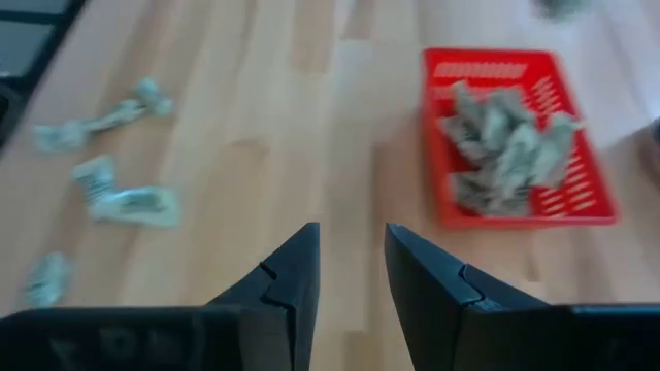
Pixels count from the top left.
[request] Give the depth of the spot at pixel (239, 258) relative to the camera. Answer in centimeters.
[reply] 25.3
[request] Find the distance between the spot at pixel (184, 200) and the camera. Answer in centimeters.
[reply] 27.1
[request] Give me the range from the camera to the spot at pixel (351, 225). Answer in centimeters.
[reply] 26.6
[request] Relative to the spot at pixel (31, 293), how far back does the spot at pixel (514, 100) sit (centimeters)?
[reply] 4.2
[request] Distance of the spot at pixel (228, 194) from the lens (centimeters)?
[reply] 27.4
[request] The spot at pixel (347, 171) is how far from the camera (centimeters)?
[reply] 28.6
